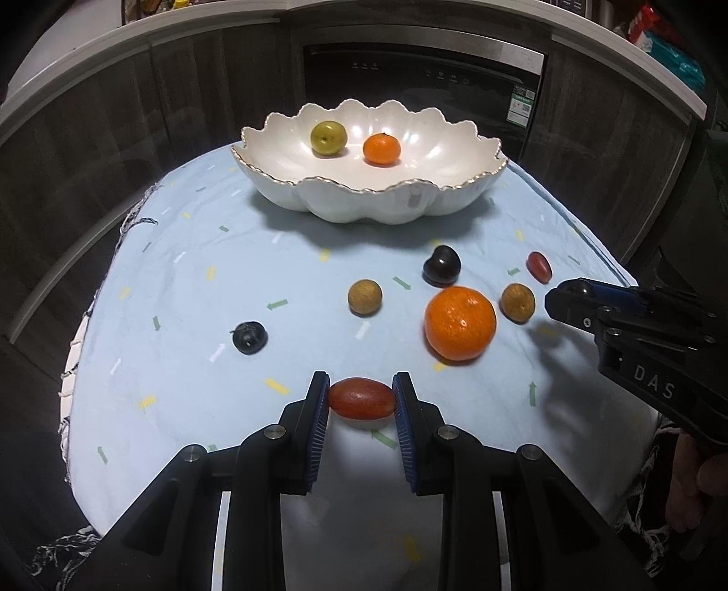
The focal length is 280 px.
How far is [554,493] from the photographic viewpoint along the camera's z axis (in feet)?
0.152

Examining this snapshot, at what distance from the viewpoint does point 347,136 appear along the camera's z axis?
310 mm

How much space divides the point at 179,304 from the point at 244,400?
0.102 m

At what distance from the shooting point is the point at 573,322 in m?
0.120

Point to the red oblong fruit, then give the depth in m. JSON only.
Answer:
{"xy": [361, 399], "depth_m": 0.107}

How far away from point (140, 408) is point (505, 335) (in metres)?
0.251

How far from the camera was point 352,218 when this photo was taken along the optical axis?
0.208 meters

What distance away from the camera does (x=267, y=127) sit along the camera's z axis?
275mm

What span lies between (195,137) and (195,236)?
0.457m

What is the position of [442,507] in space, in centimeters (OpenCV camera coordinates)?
(4.1, 9.9, 10.9)

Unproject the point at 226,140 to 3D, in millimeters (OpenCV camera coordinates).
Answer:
(-336, -425, 548)

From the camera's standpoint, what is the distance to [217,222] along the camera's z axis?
247 millimetres

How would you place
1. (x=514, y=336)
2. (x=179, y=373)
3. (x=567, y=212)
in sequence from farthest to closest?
(x=567, y=212) > (x=514, y=336) > (x=179, y=373)

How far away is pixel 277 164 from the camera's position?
28.2 cm

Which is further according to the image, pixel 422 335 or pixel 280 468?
pixel 422 335

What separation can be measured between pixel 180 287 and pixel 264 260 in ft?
0.250

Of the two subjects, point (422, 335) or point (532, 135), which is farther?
point (532, 135)

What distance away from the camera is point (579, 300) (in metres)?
0.118
